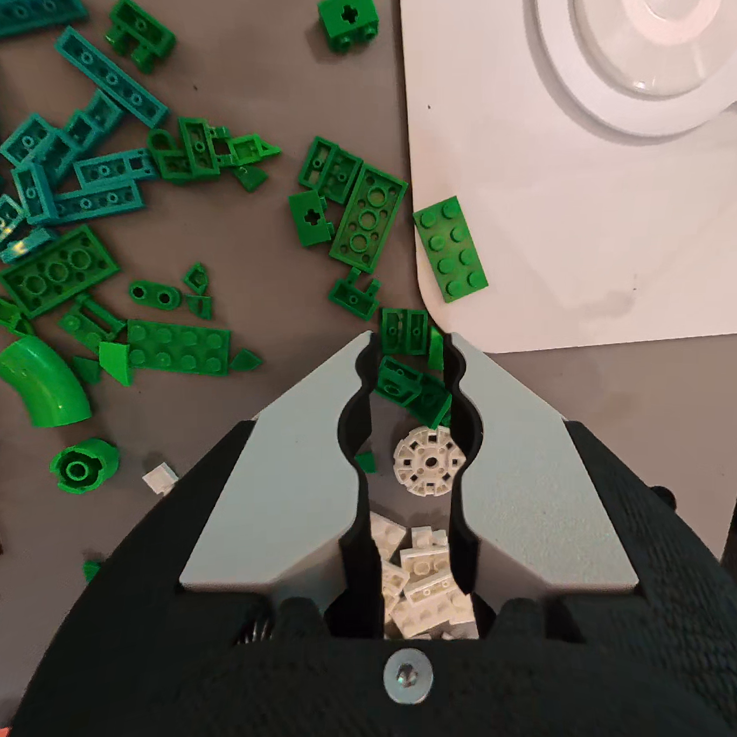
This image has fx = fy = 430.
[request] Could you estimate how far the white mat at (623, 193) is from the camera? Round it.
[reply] 0.15 meters
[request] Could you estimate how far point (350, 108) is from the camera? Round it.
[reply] 0.15 meters
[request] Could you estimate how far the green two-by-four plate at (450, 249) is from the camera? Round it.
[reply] 0.15 meters
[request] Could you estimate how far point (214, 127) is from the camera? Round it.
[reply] 0.14 meters
